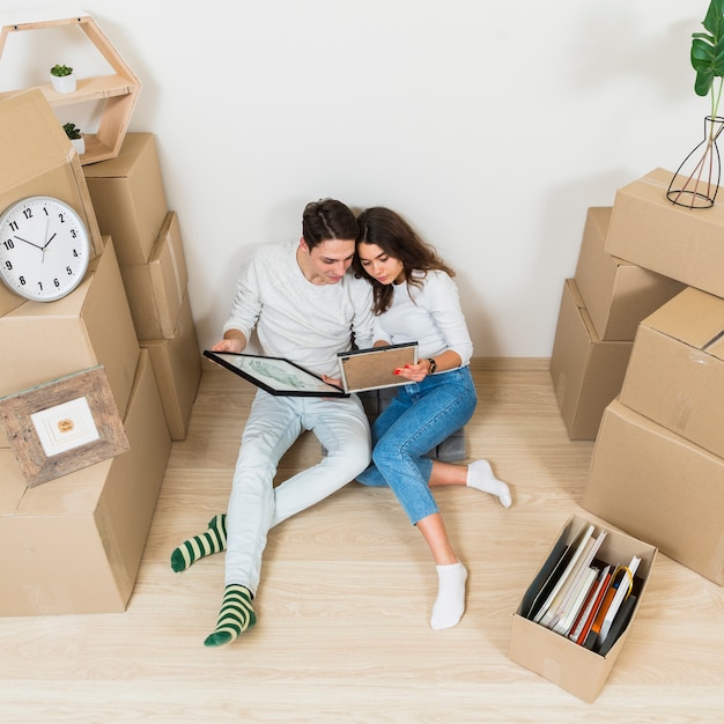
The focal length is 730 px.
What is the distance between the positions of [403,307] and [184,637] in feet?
3.27

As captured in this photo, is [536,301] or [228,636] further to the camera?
[536,301]

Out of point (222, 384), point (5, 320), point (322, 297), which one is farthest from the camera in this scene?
point (222, 384)

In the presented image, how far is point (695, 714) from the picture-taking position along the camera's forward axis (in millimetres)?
1520

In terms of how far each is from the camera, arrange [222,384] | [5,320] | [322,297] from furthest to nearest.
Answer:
[222,384] → [322,297] → [5,320]

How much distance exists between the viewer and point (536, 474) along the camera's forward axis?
207 centimetres

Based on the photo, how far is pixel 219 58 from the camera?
6.06 feet

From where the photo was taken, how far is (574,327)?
85.3 inches

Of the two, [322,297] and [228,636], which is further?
[322,297]

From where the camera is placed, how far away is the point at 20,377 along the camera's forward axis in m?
1.54

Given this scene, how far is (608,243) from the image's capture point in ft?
6.01

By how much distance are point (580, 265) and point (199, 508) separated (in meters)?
1.31

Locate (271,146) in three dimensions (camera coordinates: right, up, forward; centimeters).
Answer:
(-25, 59, 199)

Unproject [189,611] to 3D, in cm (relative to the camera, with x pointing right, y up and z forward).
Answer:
(-41, -59, 172)

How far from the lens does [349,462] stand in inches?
75.1

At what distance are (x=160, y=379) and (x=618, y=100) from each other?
145 centimetres

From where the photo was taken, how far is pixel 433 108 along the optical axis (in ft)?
6.35

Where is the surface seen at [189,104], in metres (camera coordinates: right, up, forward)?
(-0.45, 0.67, 1.92)

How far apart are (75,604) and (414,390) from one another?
39.4 inches

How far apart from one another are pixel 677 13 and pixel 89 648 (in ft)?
6.73

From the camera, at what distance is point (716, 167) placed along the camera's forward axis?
199cm

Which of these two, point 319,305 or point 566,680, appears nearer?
point 566,680

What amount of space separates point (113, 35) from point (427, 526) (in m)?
1.43
